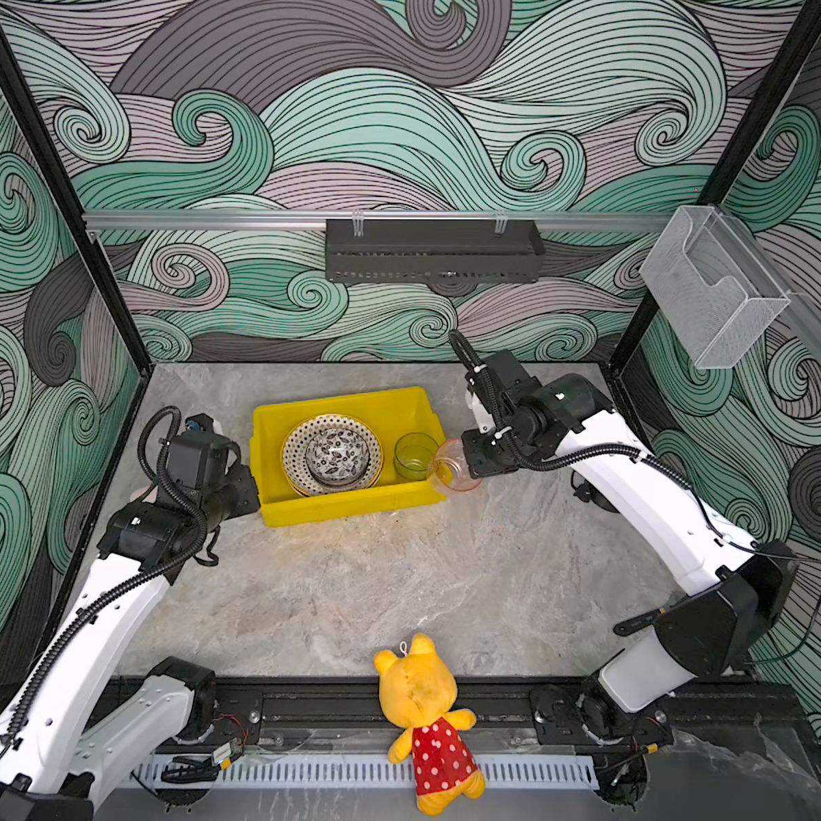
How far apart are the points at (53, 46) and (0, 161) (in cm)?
19.2
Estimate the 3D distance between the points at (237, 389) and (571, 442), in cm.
85.1
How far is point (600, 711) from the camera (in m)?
0.647
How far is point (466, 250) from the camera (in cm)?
96.8
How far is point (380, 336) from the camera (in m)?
1.213
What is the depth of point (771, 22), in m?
0.734
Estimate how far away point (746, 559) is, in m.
0.428
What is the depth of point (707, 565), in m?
0.429
